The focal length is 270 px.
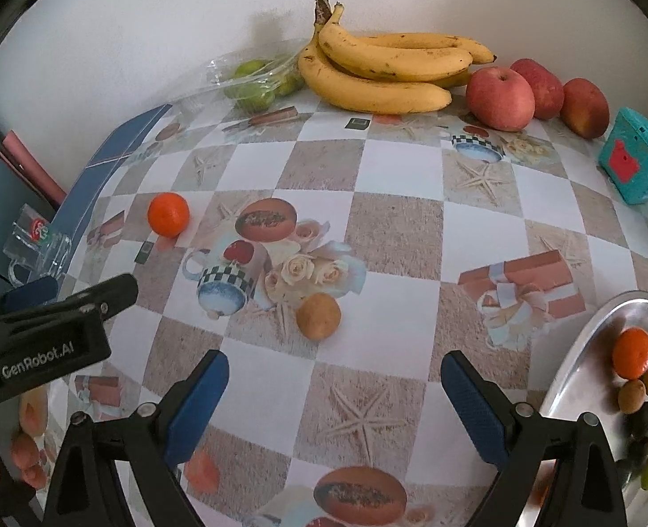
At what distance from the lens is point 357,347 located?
0.503 feet

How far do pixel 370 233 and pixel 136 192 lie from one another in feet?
0.96

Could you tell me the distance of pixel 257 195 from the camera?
223 mm

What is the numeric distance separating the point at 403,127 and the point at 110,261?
1.120ft

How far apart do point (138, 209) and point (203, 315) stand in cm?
18.1

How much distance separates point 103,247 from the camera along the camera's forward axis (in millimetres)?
255

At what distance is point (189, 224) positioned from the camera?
0.23 metres

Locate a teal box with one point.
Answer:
(638, 156)

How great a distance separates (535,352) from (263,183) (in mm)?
244

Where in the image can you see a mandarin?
(632, 353)

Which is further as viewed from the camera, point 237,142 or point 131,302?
point 237,142

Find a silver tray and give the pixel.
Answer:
(569, 372)

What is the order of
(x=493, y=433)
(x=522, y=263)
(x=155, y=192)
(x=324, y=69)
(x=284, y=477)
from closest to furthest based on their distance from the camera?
1. (x=493, y=433)
2. (x=284, y=477)
3. (x=522, y=263)
4. (x=324, y=69)
5. (x=155, y=192)

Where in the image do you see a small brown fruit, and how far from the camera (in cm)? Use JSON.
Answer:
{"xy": [318, 316], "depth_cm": 14.6}

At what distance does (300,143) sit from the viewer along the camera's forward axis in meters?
0.24

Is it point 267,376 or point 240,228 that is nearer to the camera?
point 267,376

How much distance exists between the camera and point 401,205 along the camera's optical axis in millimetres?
188

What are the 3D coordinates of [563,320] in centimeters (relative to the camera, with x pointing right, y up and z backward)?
(16.0, -3.6, -12.7)

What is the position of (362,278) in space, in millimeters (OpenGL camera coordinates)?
(24, -9, -172)

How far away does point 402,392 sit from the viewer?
136 millimetres

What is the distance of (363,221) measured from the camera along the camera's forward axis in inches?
7.42
